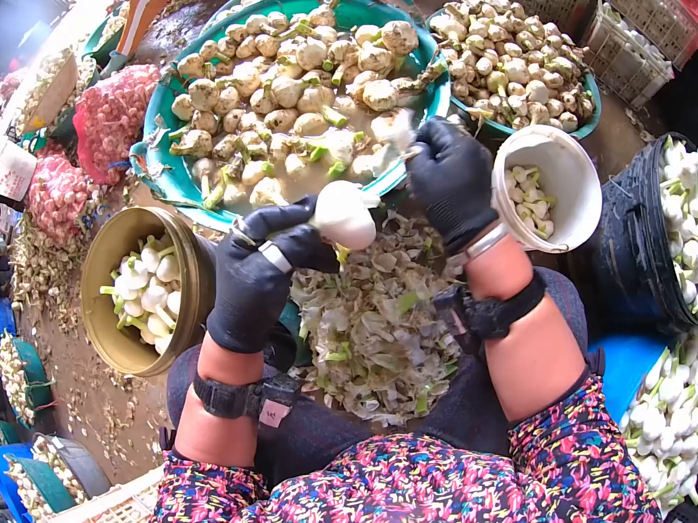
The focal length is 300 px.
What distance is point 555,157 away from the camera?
22.18 inches

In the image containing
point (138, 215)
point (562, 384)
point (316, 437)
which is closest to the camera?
point (562, 384)

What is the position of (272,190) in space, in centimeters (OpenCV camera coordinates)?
(-11.3, -10.6, 43.3)

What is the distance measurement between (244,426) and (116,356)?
385 mm

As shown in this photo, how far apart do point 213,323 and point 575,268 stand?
2.524ft

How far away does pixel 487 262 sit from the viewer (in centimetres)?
21.9

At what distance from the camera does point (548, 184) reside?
0.646m

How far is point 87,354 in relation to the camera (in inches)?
31.14

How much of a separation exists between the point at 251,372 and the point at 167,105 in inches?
21.15

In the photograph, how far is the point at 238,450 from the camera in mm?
250

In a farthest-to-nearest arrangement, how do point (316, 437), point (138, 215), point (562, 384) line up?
1. point (138, 215)
2. point (316, 437)
3. point (562, 384)

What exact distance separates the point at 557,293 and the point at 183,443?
0.417 meters

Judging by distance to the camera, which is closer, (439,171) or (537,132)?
(439,171)

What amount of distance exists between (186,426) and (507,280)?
32.3 centimetres

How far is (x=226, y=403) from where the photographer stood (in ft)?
0.774

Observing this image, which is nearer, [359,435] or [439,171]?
[439,171]

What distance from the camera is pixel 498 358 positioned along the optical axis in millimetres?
234

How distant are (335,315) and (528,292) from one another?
435mm

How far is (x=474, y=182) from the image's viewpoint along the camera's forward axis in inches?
8.41

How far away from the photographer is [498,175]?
0.493 m

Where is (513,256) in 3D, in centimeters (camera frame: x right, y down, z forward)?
(13.4, -0.4, 21.8)

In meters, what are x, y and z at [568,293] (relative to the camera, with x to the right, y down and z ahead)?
(0.246, 0.036, 0.270)

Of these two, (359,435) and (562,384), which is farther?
(359,435)
